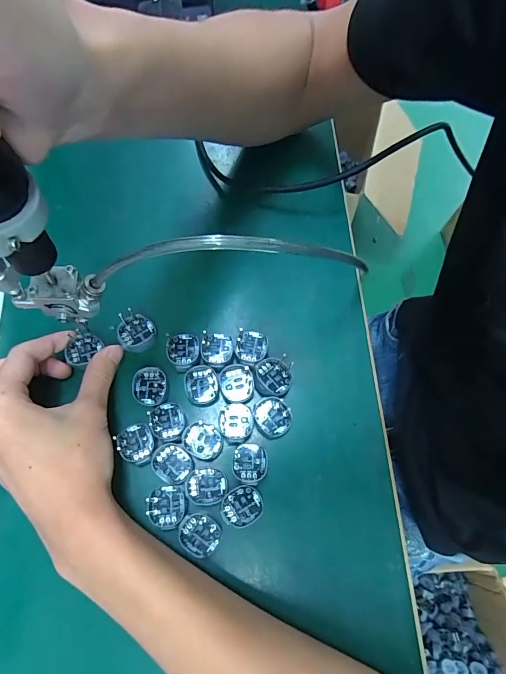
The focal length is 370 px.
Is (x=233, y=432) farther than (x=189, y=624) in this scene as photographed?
Yes

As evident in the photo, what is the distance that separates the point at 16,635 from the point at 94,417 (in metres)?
0.148

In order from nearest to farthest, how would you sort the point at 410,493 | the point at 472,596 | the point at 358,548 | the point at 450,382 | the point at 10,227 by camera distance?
the point at 10,227 → the point at 358,548 → the point at 450,382 → the point at 410,493 → the point at 472,596

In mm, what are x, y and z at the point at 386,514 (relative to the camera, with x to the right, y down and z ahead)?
(91, 124, 240)

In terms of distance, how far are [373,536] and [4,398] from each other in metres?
0.251

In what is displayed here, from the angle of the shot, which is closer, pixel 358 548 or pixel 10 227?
pixel 10 227

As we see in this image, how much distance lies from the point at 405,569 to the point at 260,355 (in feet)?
0.571

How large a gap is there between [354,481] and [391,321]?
0.281 m

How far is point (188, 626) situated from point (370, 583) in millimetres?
126

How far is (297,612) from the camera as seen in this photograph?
8.47 inches

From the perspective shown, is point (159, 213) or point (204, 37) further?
point (159, 213)

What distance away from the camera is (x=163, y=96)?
7.44 inches

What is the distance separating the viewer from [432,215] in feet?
4.091

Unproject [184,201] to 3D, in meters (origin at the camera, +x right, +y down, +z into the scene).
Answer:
(-0.066, -0.123, 0.365)

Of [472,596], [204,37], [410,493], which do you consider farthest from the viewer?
[472,596]

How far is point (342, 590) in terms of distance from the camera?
0.223 meters

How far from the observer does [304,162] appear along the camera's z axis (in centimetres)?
36.3

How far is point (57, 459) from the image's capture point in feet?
0.655

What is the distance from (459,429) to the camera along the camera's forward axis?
0.325 metres

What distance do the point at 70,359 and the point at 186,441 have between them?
109mm

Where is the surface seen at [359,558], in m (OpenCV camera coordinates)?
(0.071, 0.151, 0.231)

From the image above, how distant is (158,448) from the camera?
246 mm

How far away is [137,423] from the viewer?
25.4 centimetres
